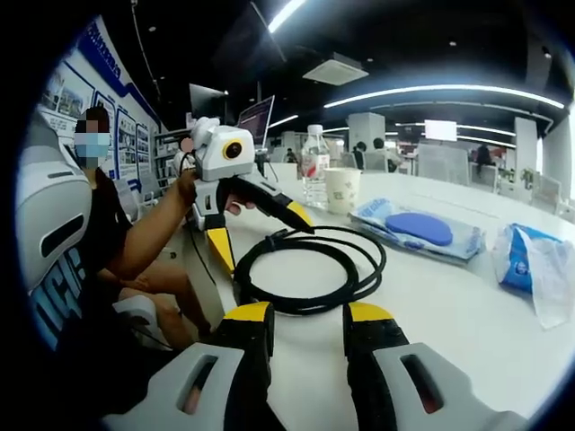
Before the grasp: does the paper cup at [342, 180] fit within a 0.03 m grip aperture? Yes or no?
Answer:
no
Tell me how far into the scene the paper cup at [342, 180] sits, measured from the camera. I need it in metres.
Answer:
0.329
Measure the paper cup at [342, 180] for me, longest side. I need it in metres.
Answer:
0.086
